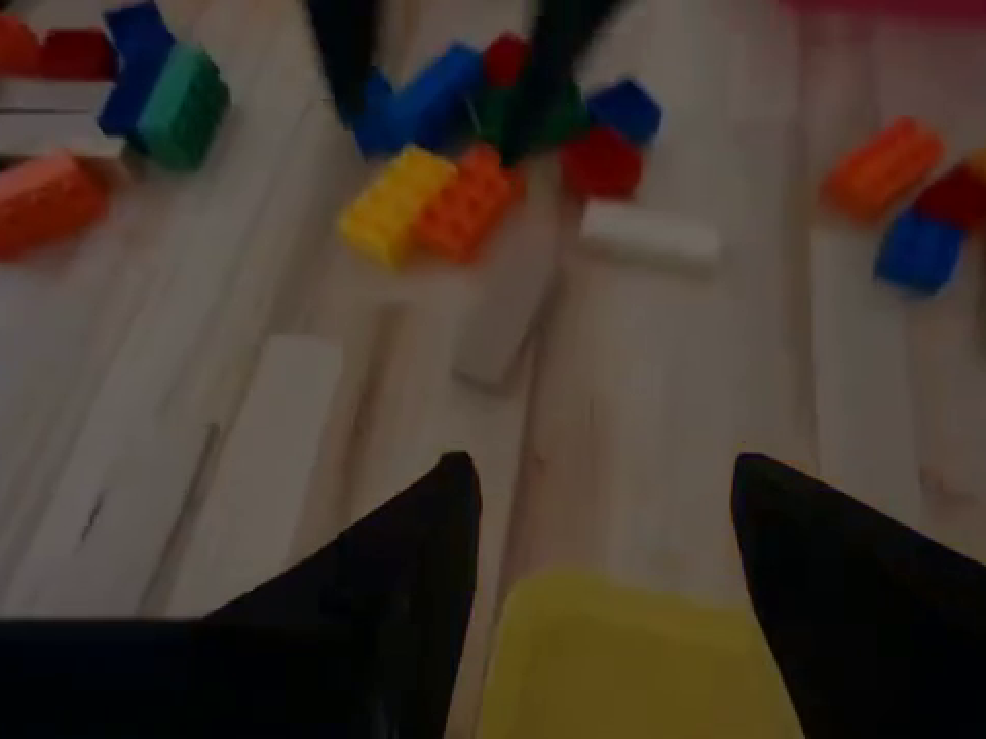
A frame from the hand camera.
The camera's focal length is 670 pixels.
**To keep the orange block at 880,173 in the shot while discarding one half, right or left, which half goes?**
Left.

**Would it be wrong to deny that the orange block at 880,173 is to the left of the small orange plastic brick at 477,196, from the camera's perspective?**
No.

